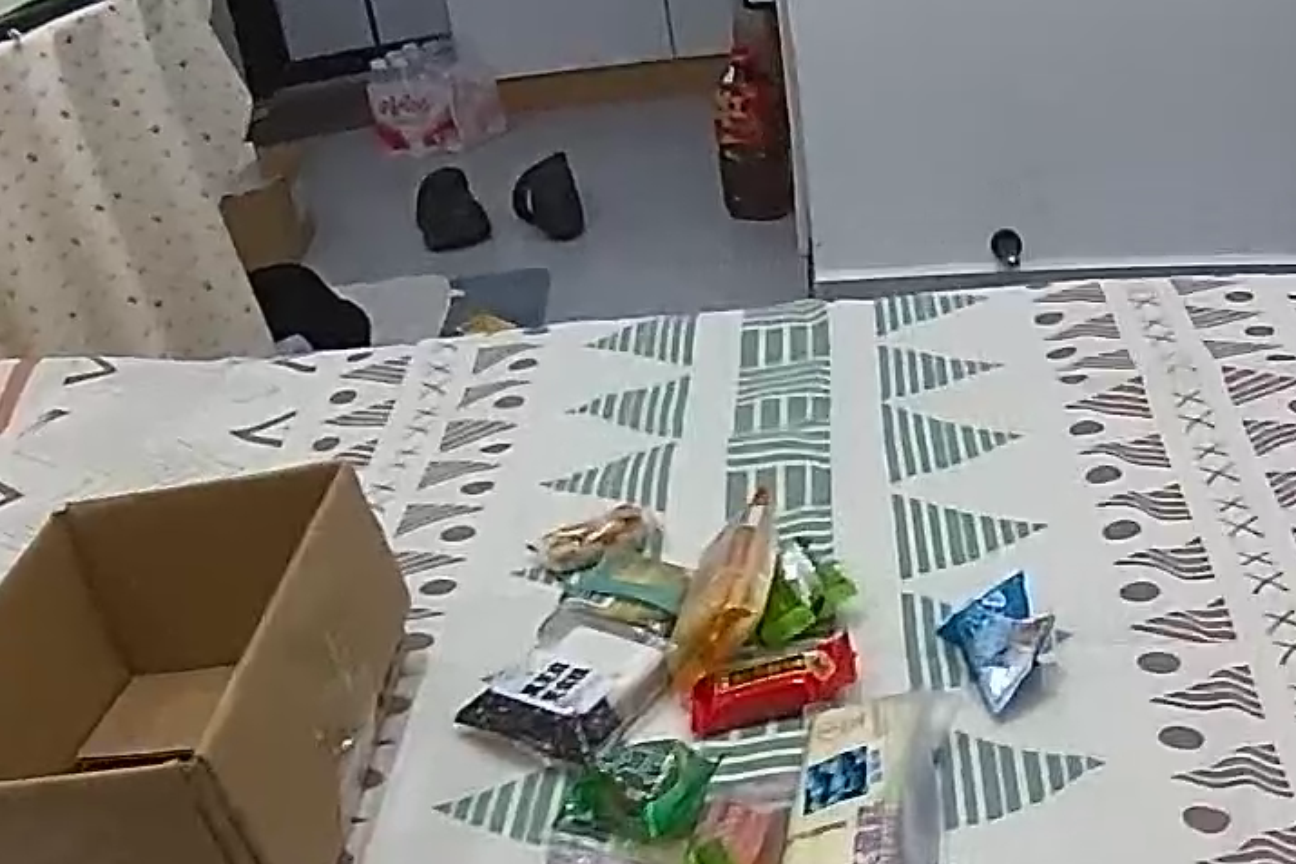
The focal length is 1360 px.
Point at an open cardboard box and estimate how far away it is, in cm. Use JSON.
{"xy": [78, 841], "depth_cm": 42.1}
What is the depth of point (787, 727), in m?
0.538
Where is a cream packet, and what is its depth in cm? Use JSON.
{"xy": [843, 832], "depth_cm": 44.7}
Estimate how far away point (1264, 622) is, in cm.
53.5
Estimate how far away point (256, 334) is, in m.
1.233
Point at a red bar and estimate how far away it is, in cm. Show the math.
Position in the image: (769, 680)
Endpoints: (687, 711), (856, 663)
Size in the image = √((856 − 687)² + (711 − 663)²) = 176 px
Actual size ≈ 7.1 cm
Depth = focal length × actual size / size in the image = 1360 × 7.1 / 176 = 54.9 cm
